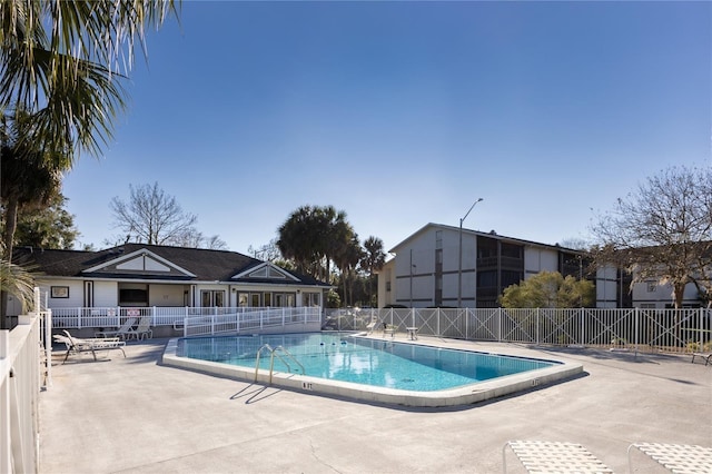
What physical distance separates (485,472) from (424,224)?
39267 mm

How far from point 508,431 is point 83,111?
679 centimetres

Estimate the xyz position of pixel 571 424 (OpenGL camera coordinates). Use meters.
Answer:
(3.36, -2.92, -7.27)

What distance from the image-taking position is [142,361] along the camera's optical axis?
1467cm

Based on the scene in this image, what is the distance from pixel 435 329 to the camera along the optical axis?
26594 mm

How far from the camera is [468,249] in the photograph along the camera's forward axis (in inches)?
1612

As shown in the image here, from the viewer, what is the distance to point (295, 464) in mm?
5348

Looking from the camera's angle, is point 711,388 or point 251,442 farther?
point 711,388

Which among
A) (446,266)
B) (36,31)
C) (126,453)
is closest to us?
(36,31)

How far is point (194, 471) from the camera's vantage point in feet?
16.9

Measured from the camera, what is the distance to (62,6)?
3.59m

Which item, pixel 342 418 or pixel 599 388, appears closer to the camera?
pixel 342 418

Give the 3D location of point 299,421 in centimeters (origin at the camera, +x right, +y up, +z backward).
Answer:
(-87, -284, -719)

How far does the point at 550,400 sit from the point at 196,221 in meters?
44.7

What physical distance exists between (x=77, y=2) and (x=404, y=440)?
237 inches

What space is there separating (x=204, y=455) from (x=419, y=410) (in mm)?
3877

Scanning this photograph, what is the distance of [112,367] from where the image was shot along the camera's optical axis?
1322cm

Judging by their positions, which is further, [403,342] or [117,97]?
[403,342]

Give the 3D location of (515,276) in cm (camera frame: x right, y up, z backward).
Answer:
(1351, -334, -3944)

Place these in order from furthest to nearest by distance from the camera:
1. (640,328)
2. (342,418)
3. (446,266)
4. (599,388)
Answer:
(446,266), (640,328), (599,388), (342,418)

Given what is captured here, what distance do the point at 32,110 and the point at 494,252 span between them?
126ft

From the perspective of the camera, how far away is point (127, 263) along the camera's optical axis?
28141 mm

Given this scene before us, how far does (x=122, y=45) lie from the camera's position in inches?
160
